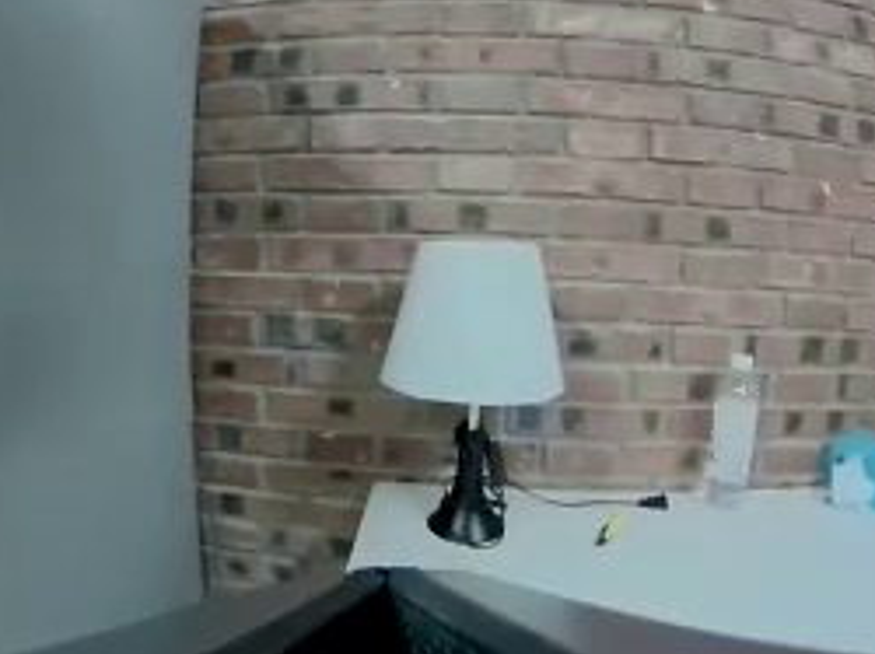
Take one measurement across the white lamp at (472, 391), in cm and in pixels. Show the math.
True size: about 18.5 cm
Endpoints: (393, 391), (561, 391)
Size in the image = 561 - 393 = 168 px
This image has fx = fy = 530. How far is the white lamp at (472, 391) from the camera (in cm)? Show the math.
Depth = focal length * true size / size in the image = 530 * 18.5 / 168 = 58.4 cm
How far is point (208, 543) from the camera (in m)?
0.844
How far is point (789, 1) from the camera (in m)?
0.635
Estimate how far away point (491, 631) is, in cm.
7.9
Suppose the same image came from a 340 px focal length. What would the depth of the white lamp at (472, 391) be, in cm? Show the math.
Depth = focal length * true size / size in the image = 340 * 18.5 / 168 = 37.4 cm
